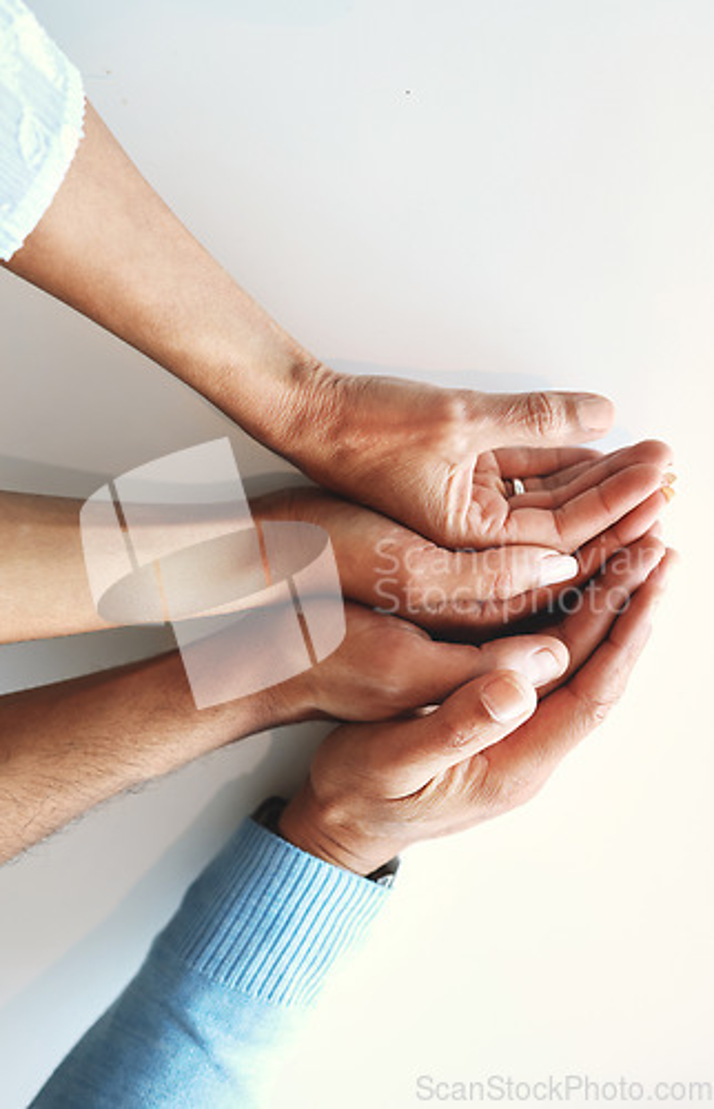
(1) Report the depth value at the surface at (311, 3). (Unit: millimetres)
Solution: 459 millimetres.
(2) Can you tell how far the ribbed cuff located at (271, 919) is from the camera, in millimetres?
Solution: 468 millimetres.
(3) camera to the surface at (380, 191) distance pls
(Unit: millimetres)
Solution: 466 millimetres.
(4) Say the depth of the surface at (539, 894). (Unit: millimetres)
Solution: 498 millimetres.
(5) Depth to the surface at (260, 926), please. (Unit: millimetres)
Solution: 468 millimetres.
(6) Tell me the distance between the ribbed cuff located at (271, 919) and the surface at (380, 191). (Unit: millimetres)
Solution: 278 millimetres.
